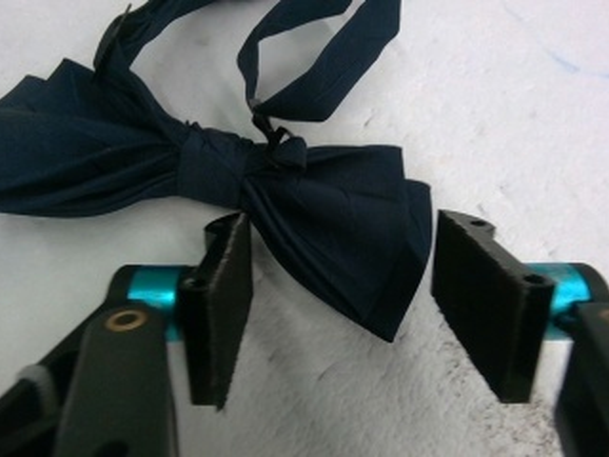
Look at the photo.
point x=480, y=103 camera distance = 5.6 inches
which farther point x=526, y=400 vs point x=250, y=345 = Point x=250, y=345
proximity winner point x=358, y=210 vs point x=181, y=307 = Point x=181, y=307
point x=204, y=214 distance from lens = 4.4 inches
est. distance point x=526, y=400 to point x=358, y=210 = 1.9 inches
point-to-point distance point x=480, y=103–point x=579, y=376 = 4.0 inches
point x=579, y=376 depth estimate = 2.5 inches
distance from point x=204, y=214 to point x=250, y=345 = 1.5 inches
